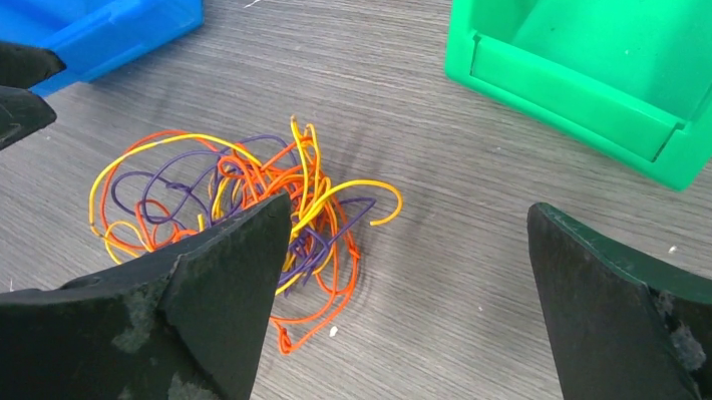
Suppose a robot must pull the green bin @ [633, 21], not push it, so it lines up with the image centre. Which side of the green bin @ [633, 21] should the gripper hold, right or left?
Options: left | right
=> left
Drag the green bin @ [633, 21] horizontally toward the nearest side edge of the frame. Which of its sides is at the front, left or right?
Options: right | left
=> right
